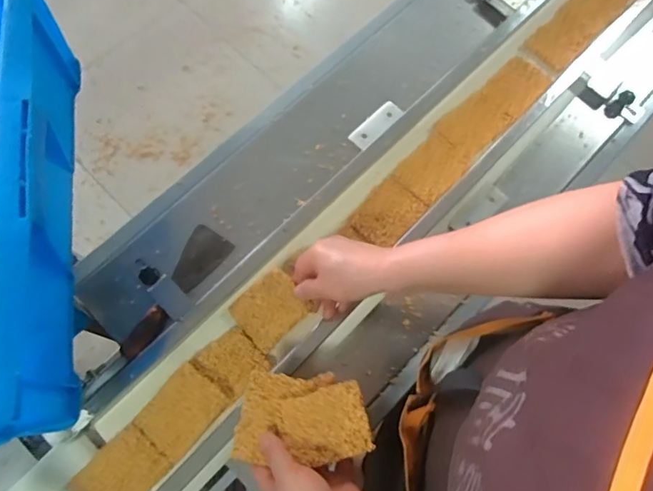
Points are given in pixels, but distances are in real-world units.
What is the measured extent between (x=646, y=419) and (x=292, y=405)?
358 mm

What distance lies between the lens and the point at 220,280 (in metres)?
0.600

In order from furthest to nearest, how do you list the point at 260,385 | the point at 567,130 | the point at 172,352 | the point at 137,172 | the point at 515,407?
the point at 137,172 > the point at 567,130 > the point at 172,352 > the point at 260,385 > the point at 515,407

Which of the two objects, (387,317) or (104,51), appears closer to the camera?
(387,317)

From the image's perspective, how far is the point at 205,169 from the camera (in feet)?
2.154

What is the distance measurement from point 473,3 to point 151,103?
40.27 inches

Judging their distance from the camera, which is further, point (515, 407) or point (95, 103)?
point (95, 103)

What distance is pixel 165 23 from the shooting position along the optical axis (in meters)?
1.523

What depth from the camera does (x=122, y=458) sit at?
0.538 metres

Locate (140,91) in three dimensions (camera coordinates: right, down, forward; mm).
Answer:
(-552, -457, 1470)

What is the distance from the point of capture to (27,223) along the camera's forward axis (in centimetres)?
37.6

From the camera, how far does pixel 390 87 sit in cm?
70.3

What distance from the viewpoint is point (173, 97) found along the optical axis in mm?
1472

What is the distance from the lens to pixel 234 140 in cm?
67.4

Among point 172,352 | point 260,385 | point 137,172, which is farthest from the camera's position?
point 137,172

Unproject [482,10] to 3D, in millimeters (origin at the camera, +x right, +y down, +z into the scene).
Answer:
(234, -354, 753)

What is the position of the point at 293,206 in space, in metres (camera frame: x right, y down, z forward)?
(-0.043, -0.051, 0.647)

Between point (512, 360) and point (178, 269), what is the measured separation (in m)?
0.417

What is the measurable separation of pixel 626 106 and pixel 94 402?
790mm

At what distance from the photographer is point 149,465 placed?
1.772ft

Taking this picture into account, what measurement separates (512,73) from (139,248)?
567 millimetres

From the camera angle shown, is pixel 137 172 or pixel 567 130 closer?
pixel 567 130

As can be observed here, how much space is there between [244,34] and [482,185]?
1.154 m
